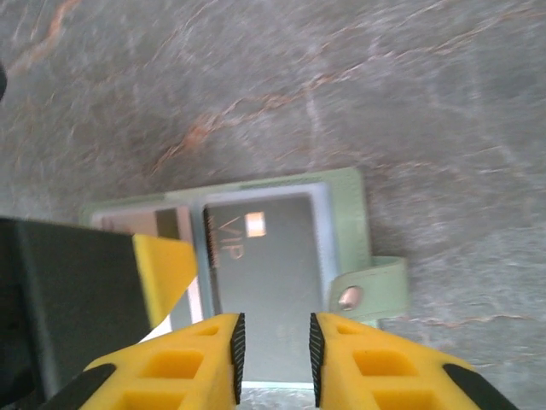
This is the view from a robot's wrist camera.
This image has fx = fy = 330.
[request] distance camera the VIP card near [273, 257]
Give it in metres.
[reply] 0.167 metres
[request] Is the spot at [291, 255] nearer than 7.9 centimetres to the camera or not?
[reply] no
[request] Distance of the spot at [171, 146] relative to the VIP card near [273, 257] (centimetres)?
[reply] 8.0 centimetres
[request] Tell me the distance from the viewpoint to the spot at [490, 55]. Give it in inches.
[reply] 5.4 inches
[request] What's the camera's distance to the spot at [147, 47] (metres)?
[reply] 0.179 metres
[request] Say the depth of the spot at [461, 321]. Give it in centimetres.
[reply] 14.6 centimetres
